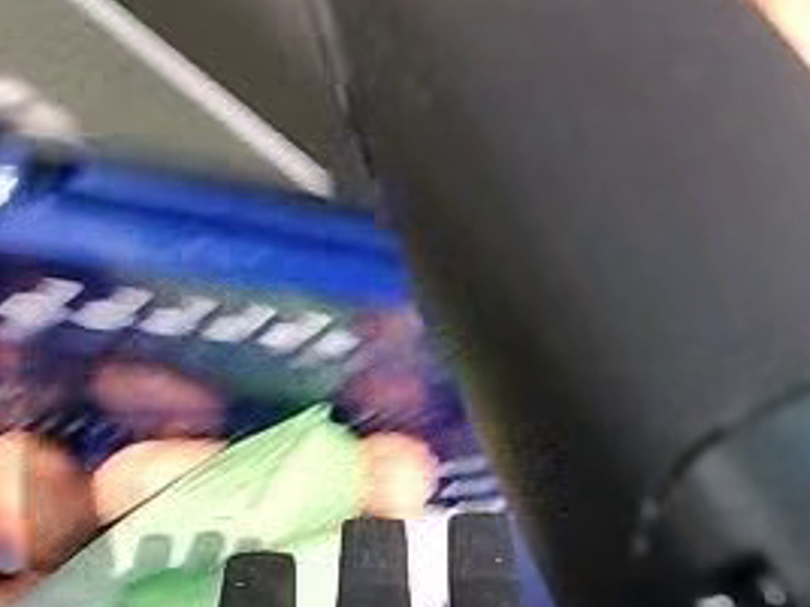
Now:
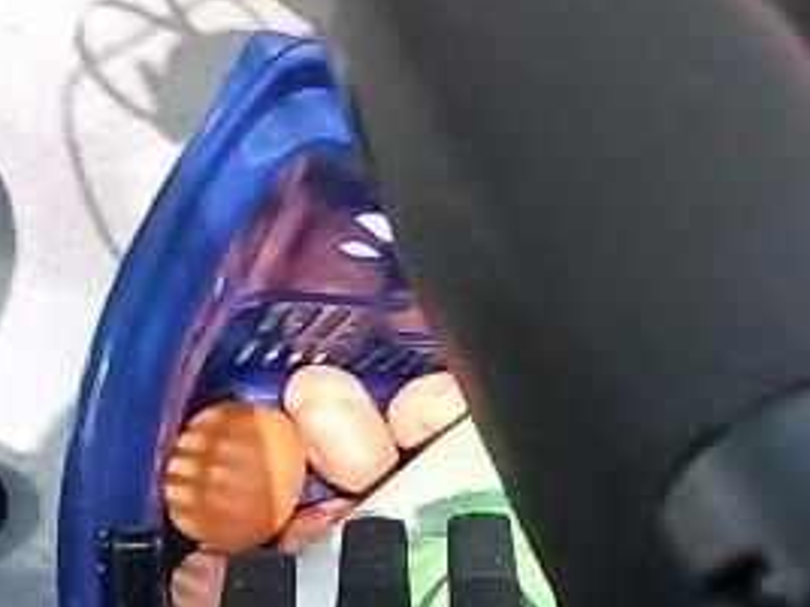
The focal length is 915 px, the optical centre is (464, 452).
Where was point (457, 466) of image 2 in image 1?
[137, 542]
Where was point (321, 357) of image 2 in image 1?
[14, 429]
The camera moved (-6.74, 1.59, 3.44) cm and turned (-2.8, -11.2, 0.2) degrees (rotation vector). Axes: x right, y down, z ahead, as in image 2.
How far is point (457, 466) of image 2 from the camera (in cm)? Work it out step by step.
Match in image 1: (137, 542)
Lens distortion: small
Without the rotation = (137, 542) rotated by (2.8, 11.2, -0.2) degrees = (329, 494)
Shift in x = 329 - 457 = -128 px
Pixels from centre = 329 - 464 = -135 px
Depth = (focal length * move right - pixels from centre * move ahead) / shift = (915 * (-6.74) - (-135) * 3.44) / (-128) = (-6167.1 - (-464.4)) / (-128) = -5702.7 / (-128) = 44.6 cm
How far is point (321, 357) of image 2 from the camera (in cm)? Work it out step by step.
Match in image 1: (14, 429)
Lens distortion: small
Without the rotation = (14, 429) rotated by (2.8, 11.2, -0.2) degrees = (218, 388)
Shift in x = 218 - 321 = -103 px
Pixels from centre = 218 - 464 = -246 px
Depth = (focal length * move right - pixels from centre * move ahead) / shift = (915 * (-6.74) - (-246) * 3.44) / (-103) = (-6167.1 - (-846.24)) / (-103) = -5320.86 / (-103) = 51.7 cm
